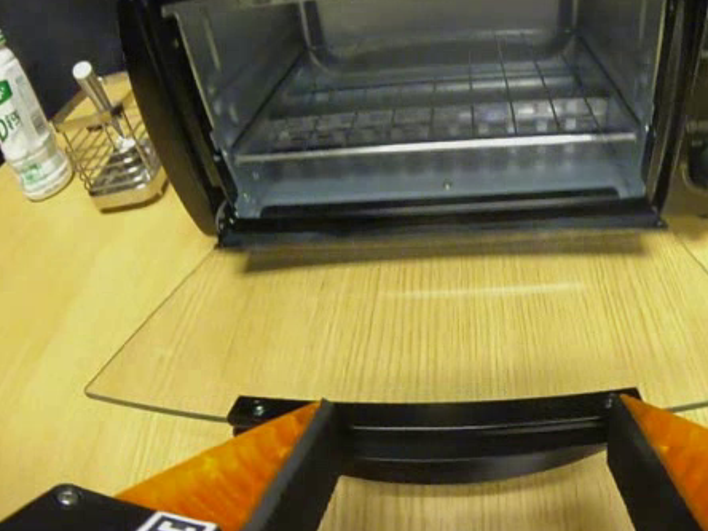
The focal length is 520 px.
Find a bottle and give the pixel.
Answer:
(16, 117)

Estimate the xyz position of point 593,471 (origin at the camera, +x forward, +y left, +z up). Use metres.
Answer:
(0.193, -0.096, -0.106)

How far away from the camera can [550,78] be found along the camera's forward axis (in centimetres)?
36.2

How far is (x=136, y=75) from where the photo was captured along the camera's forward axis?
9.14 inches

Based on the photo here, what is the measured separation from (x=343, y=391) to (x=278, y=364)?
4.1cm

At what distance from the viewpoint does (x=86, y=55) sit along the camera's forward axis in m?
0.78

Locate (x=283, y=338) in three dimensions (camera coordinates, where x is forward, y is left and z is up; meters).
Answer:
(0.284, 0.040, -0.046)

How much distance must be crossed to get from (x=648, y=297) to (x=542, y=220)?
0.255ft

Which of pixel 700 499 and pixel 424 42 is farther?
pixel 424 42

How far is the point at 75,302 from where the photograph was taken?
1.098 feet

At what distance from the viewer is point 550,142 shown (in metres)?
0.28

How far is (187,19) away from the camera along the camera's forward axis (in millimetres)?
226

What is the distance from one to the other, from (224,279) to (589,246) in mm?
226

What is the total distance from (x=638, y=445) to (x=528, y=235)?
0.21 meters

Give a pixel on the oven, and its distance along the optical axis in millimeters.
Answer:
(458, 83), 380 millimeters

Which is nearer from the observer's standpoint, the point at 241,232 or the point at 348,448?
the point at 348,448

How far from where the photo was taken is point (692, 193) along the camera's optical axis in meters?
0.24

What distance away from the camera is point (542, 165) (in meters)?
0.29

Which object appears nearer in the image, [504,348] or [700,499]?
[700,499]
